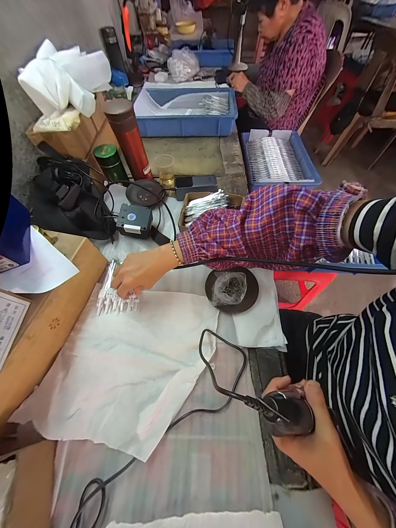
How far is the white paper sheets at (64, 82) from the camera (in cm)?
49.9
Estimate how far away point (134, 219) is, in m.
0.447
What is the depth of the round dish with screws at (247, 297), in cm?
38.5
